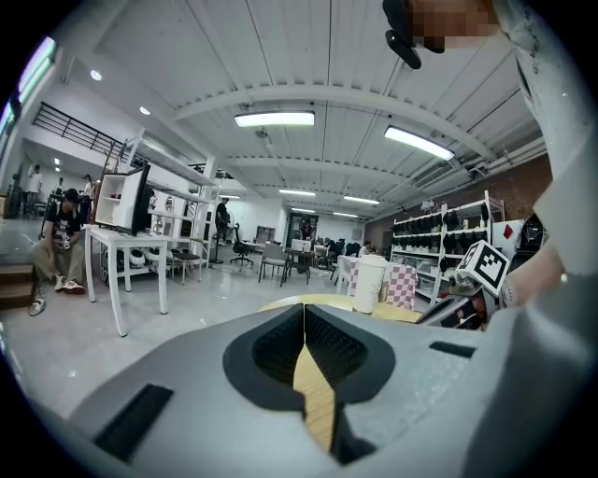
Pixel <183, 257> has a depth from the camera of 1.76 metres.
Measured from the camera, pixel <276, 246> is 2.46 metres away.
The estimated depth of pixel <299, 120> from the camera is 1.59 metres.
